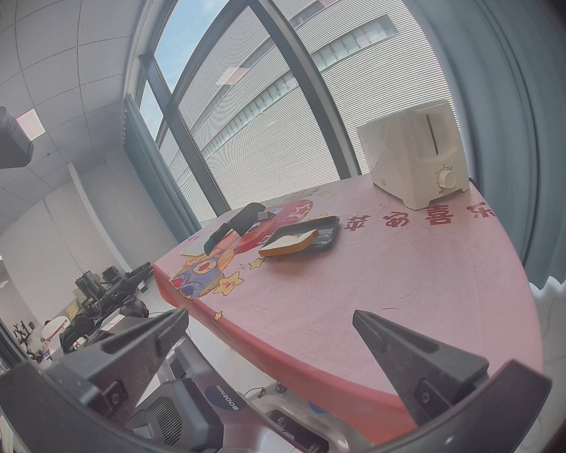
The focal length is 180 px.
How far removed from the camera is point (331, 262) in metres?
0.252

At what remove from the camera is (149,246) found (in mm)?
2947

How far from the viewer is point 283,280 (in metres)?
0.260

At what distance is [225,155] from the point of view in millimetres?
1451

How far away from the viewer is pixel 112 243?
2.301 metres

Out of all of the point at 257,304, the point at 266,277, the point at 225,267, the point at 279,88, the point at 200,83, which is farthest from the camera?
the point at 200,83

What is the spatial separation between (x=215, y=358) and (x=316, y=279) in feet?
4.140

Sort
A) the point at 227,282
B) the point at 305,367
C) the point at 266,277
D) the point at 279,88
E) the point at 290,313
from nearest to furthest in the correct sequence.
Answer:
the point at 305,367 → the point at 290,313 → the point at 266,277 → the point at 227,282 → the point at 279,88

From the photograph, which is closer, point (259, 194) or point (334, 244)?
point (334, 244)

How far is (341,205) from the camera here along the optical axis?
42.1 cm

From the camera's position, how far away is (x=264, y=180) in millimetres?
1356

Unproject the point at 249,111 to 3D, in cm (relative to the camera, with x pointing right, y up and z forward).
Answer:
(-22.2, 79.2, 106.1)

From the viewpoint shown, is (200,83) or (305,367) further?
(200,83)

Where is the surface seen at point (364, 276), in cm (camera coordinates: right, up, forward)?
(9.9, -6.0, 19.9)

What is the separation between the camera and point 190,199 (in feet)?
7.587

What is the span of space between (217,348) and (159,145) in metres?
2.637

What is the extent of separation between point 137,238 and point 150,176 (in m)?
1.454

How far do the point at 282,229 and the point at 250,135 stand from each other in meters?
1.034

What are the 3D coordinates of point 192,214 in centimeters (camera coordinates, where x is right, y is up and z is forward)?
(-123.9, 16.5, 221.1)

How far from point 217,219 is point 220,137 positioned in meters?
0.818

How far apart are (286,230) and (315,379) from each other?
0.323 m

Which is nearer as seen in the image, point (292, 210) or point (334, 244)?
point (334, 244)

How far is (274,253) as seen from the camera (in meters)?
0.287
